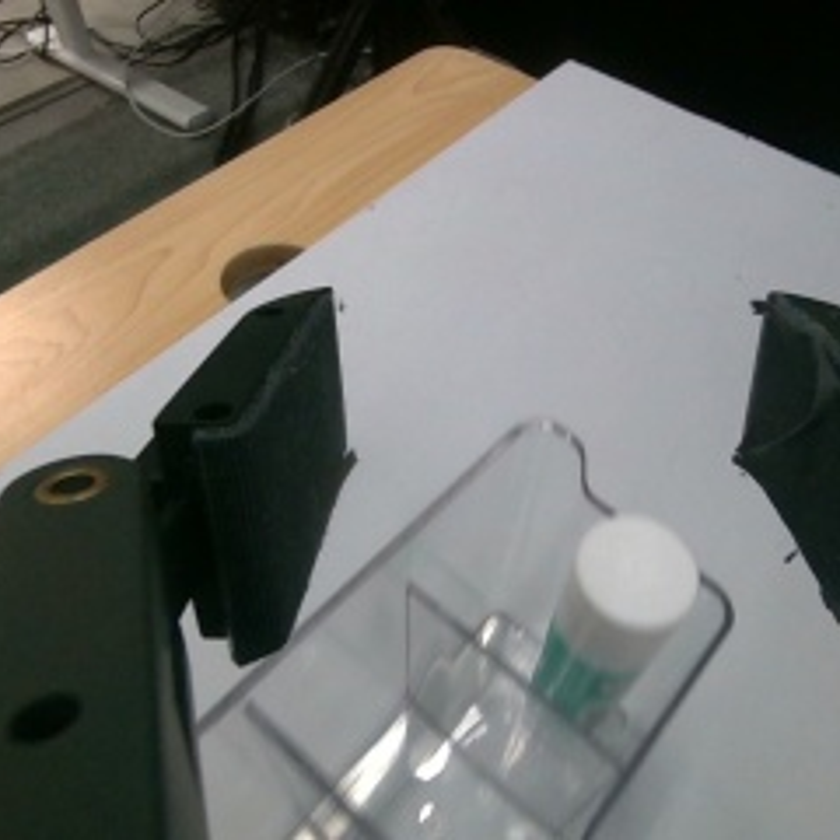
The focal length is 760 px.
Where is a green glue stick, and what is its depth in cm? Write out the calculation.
Location: (628, 596)
Edges: (567, 582), (655, 652)
Span in the image = √((655 - 567)² + (652 - 582)²) = 112 px
Actual span ≈ 2.2 cm
Depth = focal length · actual span / span in the image = 760 · 2.2 / 112 = 14.9 cm
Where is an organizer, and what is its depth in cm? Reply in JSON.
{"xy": [453, 754], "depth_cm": 22.1}
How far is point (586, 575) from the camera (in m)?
0.154
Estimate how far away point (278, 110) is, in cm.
149.0
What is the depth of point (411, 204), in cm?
37.0
